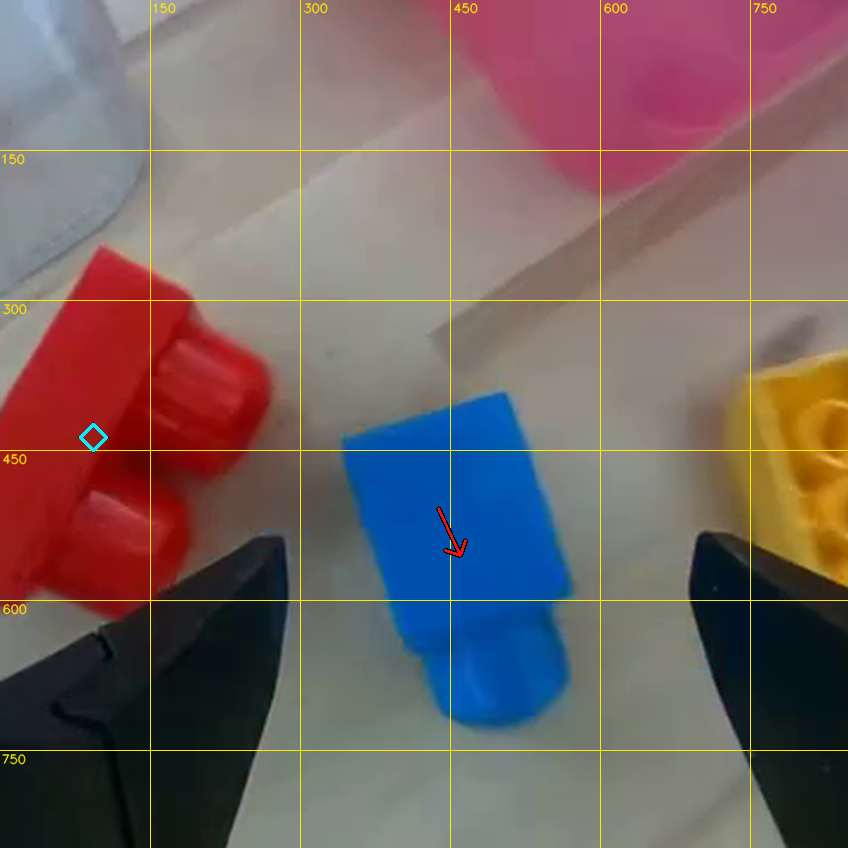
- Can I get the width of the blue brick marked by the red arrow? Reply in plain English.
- Around 3.2cm, I'd say.
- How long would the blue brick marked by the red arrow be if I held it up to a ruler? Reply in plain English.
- I'd say 5.8cm.
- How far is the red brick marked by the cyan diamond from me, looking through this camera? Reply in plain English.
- Somewhere near 13.1cm.
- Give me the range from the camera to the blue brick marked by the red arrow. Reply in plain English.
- Around 13.3cm.
